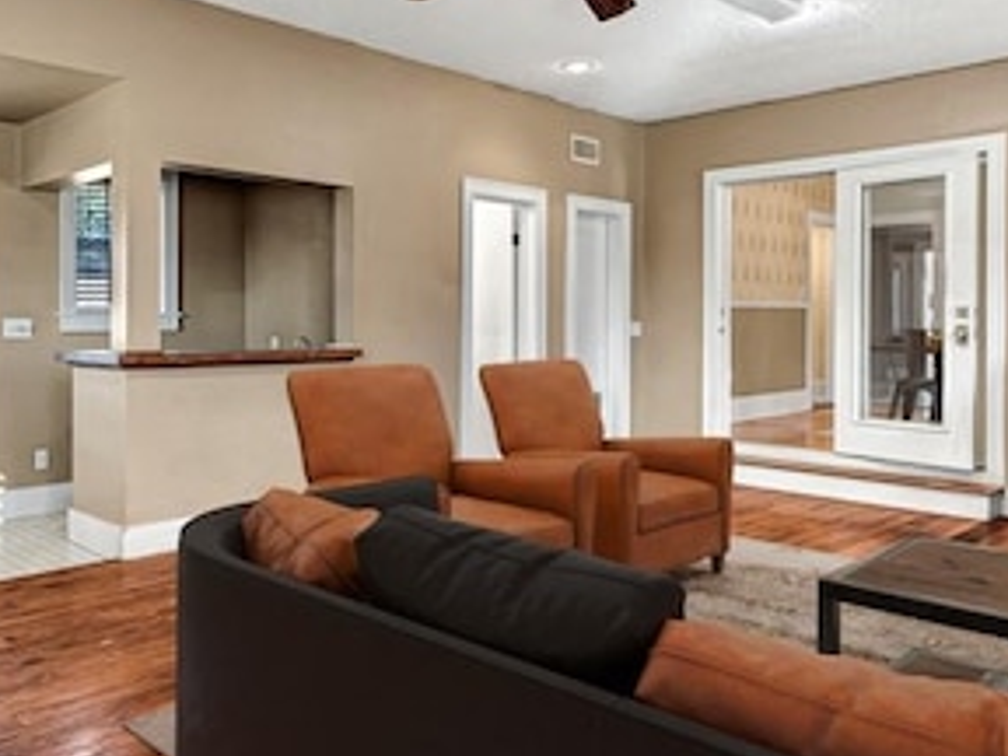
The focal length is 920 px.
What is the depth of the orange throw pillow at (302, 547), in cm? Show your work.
Endpoints: (242, 519), (357, 554)
Real size ≈ 20.9 cm
Size in pixels = √((357 − 242)² + (554 − 519)²) = 120 px
Distance from the camera = focal length × real size / size in pixels = 920 × 20.9 / 120 = 160.2 cm
